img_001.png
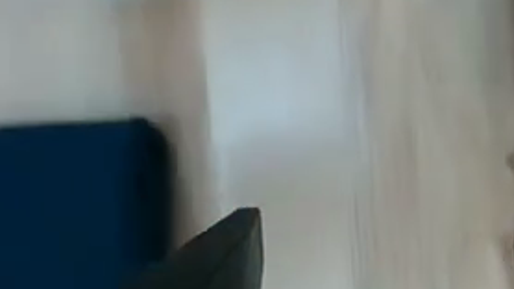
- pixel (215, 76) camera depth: 0.194 meters.
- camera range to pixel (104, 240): 0.180 meters.
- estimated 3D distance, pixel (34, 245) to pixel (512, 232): 0.146 meters.
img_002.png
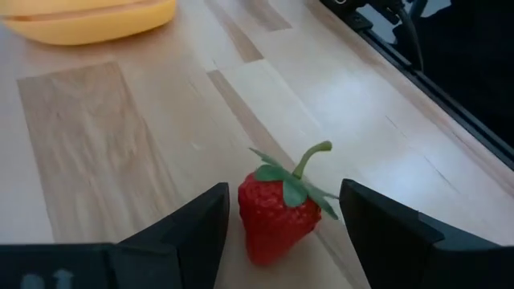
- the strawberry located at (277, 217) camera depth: 0.090 meters.
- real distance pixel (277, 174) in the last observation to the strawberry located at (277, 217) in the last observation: 0.016 meters.
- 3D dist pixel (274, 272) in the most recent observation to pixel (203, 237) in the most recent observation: 0.043 meters.
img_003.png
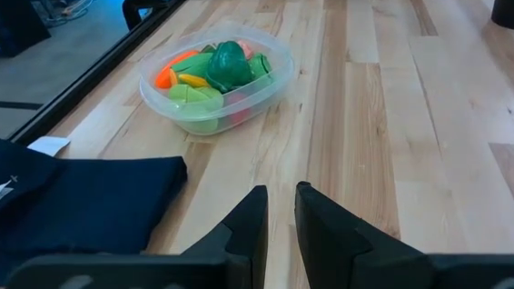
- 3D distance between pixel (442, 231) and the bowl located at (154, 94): 0.295 meters.
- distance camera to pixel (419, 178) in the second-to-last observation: 0.145 meters.
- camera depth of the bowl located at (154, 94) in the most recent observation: 0.319 meters.
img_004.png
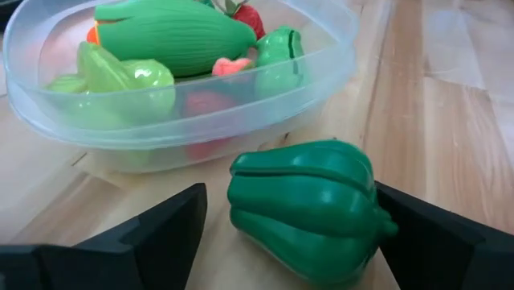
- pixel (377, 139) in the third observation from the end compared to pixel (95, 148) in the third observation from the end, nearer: Pixel (95, 148) in the third observation from the end.
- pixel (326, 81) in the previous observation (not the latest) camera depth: 0.382 meters.
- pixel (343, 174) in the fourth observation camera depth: 0.080 meters.
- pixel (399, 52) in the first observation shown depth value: 0.181 meters.
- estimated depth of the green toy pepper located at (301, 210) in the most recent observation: 0.079 meters.
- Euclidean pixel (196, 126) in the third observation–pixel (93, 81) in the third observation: 0.233 meters.
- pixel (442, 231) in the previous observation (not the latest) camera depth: 0.223 meters.
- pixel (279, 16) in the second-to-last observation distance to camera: 0.550 meters.
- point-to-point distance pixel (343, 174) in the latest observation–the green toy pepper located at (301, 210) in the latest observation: 0.017 meters.
